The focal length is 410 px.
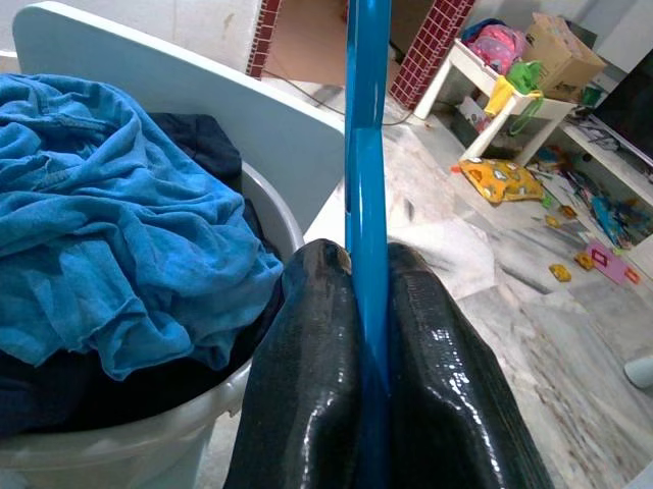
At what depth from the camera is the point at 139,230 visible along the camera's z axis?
23.6 cm

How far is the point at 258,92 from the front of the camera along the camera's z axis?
44.3cm

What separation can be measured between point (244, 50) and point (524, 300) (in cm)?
130.2

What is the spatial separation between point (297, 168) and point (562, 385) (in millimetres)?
1122

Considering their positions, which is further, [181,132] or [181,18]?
[181,18]

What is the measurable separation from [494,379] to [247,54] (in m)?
1.615

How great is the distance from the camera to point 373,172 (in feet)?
0.319

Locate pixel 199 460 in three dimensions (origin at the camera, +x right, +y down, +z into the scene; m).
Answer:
(-0.159, 0.274, 0.520)

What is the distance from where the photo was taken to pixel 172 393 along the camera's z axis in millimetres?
254

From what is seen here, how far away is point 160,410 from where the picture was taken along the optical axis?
0.807ft

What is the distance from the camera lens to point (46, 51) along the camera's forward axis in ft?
1.417

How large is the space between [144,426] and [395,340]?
0.213 metres

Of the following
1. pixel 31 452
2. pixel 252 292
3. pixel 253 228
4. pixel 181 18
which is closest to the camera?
pixel 31 452

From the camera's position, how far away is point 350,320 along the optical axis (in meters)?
0.068

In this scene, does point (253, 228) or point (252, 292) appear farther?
point (253, 228)

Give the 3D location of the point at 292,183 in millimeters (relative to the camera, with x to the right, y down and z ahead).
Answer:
(-41, -70, 497)

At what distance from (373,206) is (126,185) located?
0.223 m

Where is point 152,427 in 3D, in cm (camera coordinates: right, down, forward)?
(-9.6, 10.3, 23.0)

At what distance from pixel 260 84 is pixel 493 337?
1.057 m

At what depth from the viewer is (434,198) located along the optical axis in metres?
1.602

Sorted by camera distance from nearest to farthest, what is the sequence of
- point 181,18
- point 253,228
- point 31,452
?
point 31,452, point 253,228, point 181,18

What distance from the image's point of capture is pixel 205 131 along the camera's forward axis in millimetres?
431

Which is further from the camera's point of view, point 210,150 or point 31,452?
point 210,150
